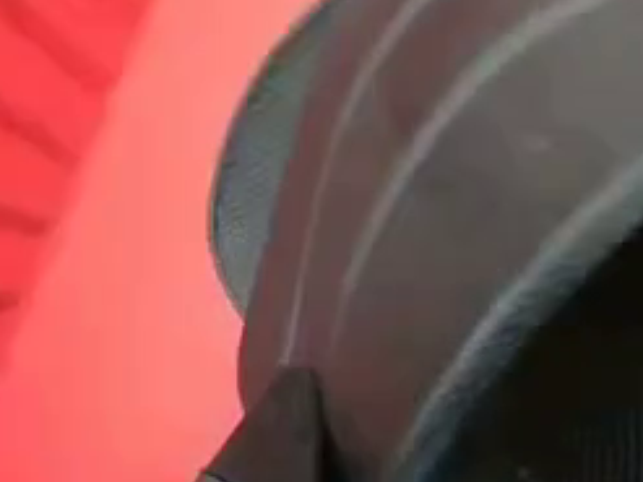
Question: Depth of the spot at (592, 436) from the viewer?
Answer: 6 in

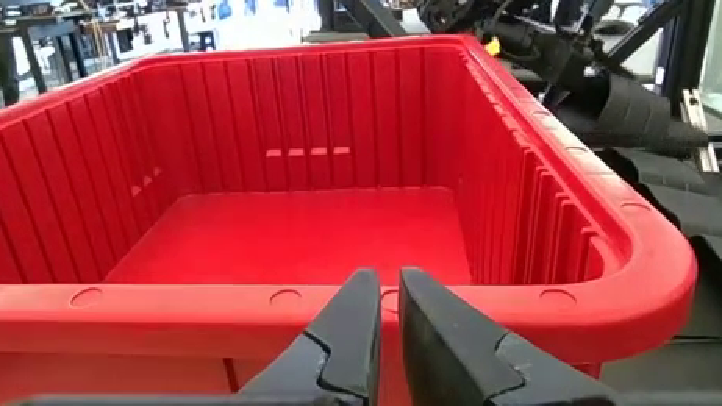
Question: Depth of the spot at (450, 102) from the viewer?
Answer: 20 in

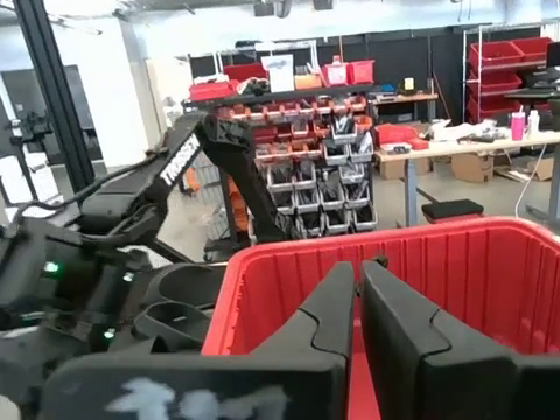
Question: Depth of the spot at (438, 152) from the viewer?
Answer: 87 in

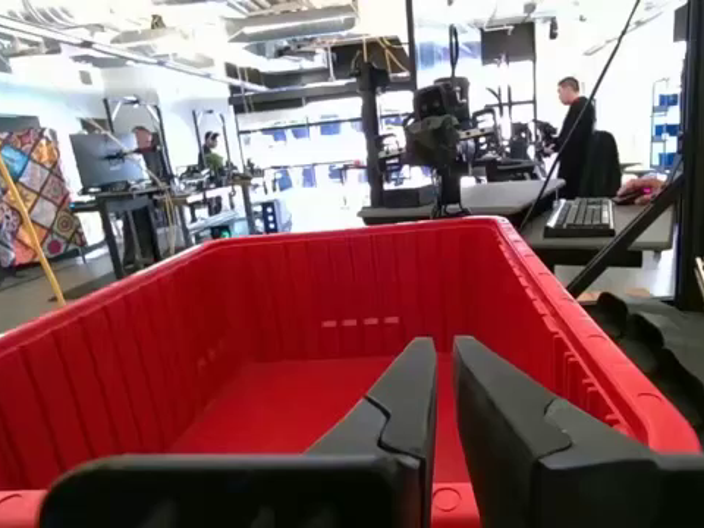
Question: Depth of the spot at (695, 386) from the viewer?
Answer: 18 in

